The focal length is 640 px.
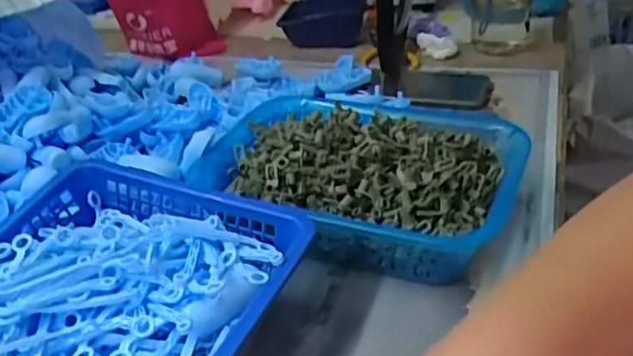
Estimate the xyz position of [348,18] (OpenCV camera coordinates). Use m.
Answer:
(0.046, -0.226, 0.911)

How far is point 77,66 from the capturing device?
783 mm

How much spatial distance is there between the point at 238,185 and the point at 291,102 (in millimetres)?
124

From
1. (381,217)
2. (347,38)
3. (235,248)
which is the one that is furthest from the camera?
(347,38)

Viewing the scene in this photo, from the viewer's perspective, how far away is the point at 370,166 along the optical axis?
1.745 ft

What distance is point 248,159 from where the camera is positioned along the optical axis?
57.4 cm

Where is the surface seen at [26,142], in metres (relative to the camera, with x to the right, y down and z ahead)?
(-0.267, -0.033, 0.589)

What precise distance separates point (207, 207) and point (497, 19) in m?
0.575

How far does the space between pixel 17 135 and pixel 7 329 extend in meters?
0.270

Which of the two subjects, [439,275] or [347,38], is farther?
[347,38]

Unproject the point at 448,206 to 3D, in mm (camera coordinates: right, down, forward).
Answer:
(98, 21, 479)

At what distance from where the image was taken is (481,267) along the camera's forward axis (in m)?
0.486

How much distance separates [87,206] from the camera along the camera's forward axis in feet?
1.661

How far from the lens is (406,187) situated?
0.502 meters

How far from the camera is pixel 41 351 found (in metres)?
0.372

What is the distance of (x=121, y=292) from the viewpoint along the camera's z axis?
39.9 centimetres

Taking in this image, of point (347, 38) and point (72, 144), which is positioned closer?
point (72, 144)

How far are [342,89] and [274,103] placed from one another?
0.430 ft

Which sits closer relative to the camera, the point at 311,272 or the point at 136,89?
the point at 311,272

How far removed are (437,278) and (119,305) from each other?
8.90 inches

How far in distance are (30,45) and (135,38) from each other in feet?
0.640

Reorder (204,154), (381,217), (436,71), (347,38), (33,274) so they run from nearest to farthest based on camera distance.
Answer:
1. (33,274)
2. (381,217)
3. (204,154)
4. (436,71)
5. (347,38)

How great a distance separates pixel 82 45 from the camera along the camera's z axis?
2.608 feet
